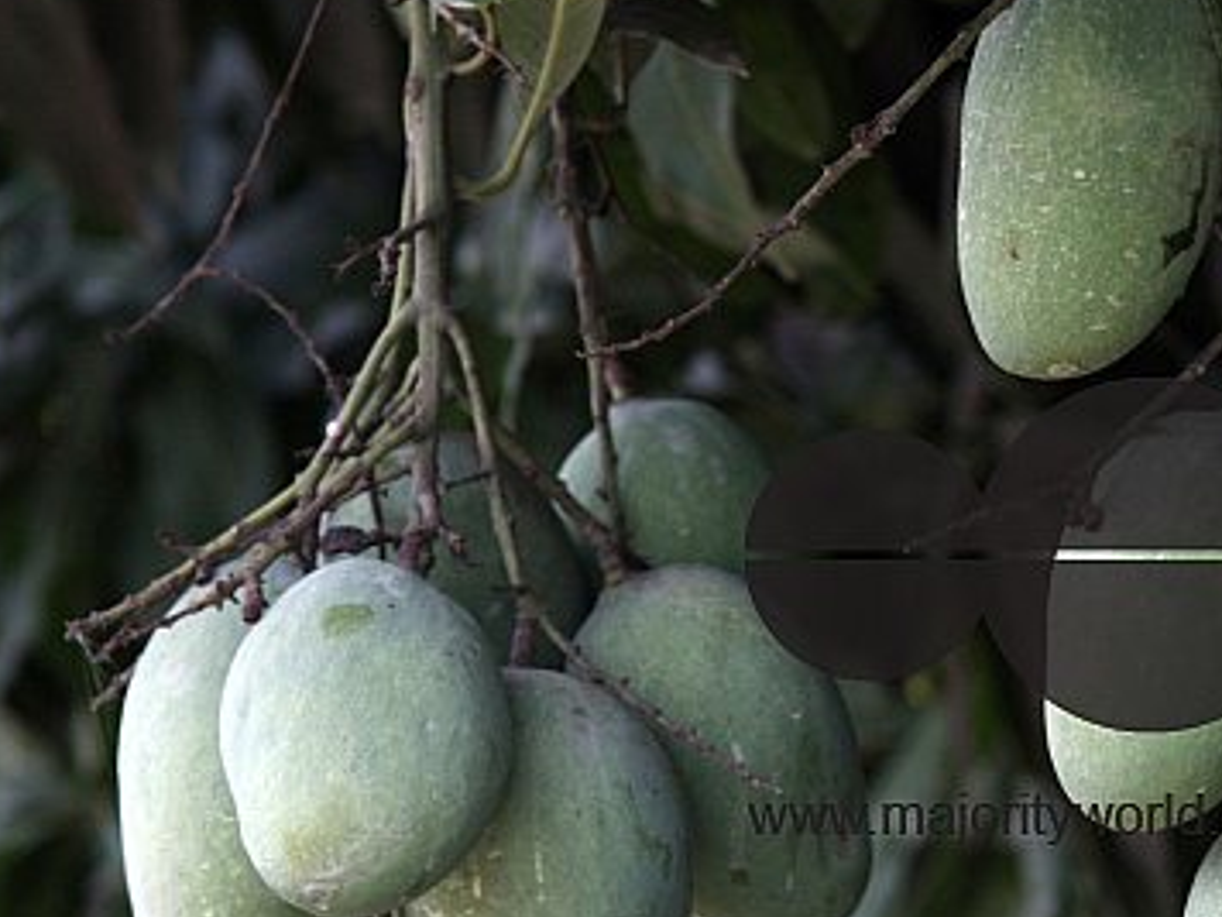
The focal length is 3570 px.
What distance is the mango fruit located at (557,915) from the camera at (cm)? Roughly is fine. 84
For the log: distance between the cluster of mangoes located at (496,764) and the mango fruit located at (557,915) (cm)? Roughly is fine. 4
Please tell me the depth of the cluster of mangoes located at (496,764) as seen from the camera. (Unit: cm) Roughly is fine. 83
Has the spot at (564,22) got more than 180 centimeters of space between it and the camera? No.
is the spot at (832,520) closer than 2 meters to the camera Yes.
